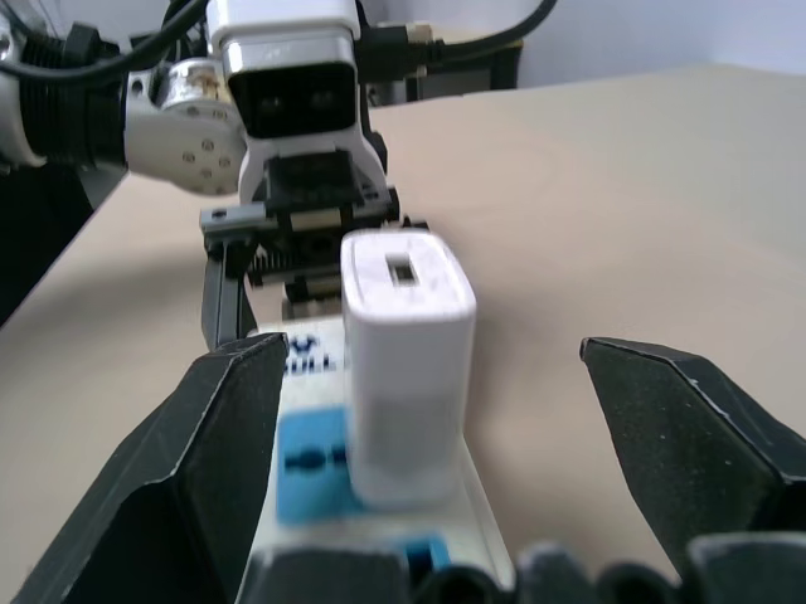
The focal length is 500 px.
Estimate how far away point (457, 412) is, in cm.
10.3
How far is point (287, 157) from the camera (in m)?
0.190
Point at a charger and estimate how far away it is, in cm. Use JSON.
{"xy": [407, 292], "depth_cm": 9.6}
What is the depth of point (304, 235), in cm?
18.8
